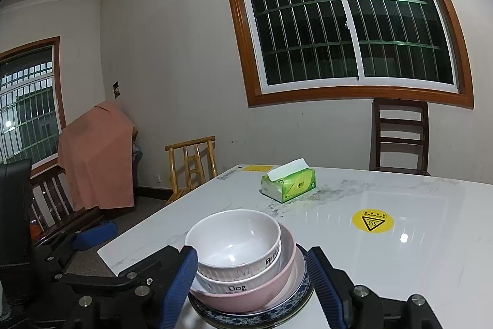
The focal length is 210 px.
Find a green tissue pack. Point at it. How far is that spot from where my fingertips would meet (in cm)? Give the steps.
Where the fingertips would meet: pixel (253, 250), depth: about 12.9 cm
Green tissue pack: pixel (293, 179), depth: about 56.1 cm
Forward = object depth - fingertip depth = 56.1 - 12.9 = 43.2 cm
Right of the fingertips: about 11.2 cm
Down from the fingertips: about -7.3 cm
Distance = sqrt(forward^2 + right^2 + down^2) = sqrt(43.2^2 + 11.2^2 + (-7.3)^2) = 45.2 cm
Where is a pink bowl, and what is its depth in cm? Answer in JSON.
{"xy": [250, 300], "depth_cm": 20.9}
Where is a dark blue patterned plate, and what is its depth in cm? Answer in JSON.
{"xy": [246, 323], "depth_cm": 22.5}
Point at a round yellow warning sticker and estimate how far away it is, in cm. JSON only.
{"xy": [369, 220], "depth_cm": 41.1}
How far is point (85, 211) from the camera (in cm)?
175.8
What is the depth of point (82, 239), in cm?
16.0
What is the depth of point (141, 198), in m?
2.52
